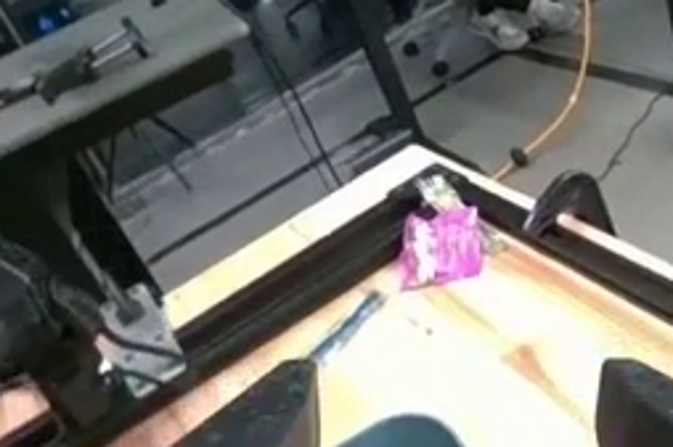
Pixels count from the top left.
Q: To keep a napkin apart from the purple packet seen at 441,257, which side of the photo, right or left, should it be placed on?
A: left
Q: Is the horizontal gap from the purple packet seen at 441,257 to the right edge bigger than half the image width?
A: no
